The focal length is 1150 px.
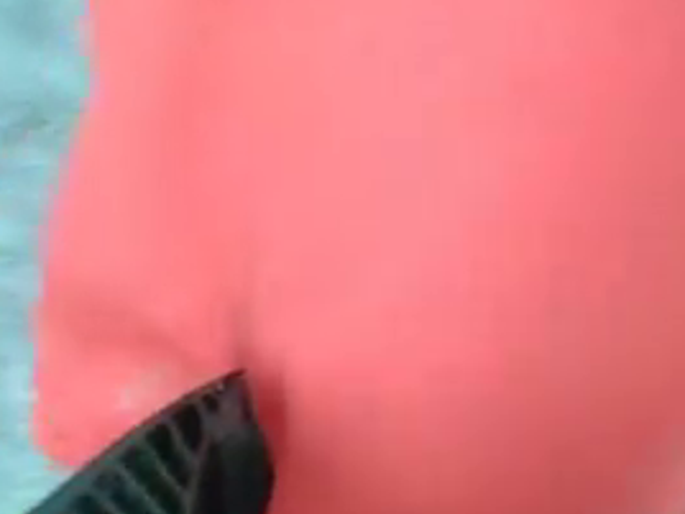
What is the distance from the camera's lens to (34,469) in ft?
0.920

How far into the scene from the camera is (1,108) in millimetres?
269

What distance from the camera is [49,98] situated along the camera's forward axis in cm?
26.9

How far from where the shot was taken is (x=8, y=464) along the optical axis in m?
0.280

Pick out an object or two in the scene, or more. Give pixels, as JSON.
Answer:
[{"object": "folded red shirt", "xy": [507, 170]}]
